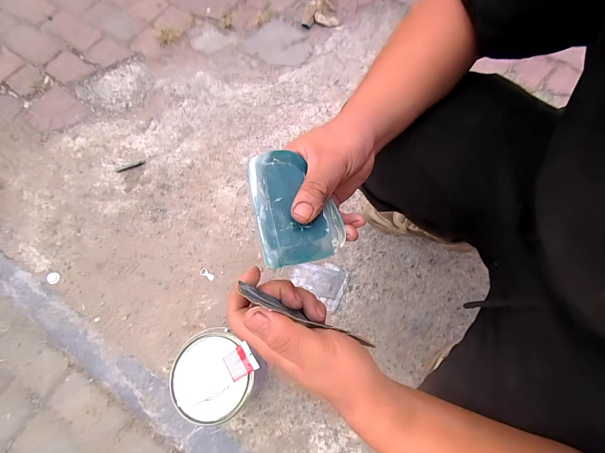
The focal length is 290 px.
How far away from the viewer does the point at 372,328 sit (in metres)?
0.69

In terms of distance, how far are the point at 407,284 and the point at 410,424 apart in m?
0.54

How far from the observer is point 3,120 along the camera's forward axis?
3.052 ft

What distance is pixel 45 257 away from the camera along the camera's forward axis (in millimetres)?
775

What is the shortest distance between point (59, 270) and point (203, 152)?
19.54 inches

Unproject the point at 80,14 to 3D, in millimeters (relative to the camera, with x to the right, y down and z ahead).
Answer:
(-833, -797, 1079)

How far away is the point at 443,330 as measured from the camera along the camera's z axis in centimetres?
69.2

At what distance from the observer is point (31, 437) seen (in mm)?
650

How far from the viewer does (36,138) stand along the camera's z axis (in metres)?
0.92

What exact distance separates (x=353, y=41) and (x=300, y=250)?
1.03 metres

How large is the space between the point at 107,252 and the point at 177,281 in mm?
219

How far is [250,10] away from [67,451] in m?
1.39

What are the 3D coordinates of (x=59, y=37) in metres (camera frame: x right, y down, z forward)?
(-0.870, -0.679, 1.029)

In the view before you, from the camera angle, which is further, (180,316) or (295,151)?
(180,316)

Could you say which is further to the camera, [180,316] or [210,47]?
[210,47]

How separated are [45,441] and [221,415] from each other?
1.602 feet

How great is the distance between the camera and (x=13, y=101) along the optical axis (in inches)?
37.69

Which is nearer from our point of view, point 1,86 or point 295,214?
point 295,214

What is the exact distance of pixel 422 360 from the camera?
67.2 centimetres

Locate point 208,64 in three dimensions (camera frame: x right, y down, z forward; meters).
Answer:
(-0.307, -0.530, 0.939)

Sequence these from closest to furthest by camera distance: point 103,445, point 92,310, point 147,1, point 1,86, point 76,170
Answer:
point 103,445 → point 92,310 → point 76,170 → point 1,86 → point 147,1

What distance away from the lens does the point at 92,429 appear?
0.65 metres

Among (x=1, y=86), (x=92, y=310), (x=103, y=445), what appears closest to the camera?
(x=103, y=445)
